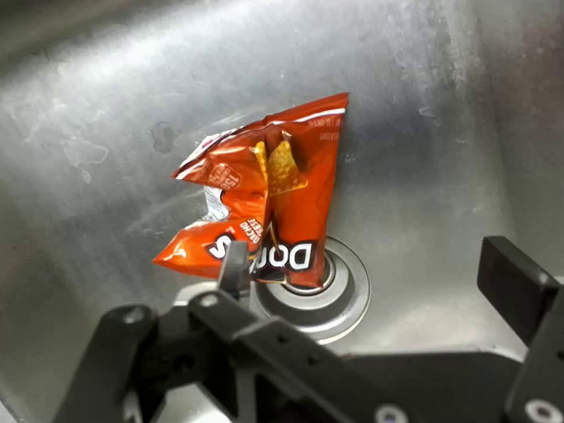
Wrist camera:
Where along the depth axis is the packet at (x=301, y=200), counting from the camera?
30.3 cm
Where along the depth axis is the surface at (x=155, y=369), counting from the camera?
10.4 cm
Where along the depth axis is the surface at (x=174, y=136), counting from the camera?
32.9 cm
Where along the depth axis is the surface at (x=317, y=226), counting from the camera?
31.1 cm
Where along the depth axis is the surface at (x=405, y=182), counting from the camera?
33.0 cm
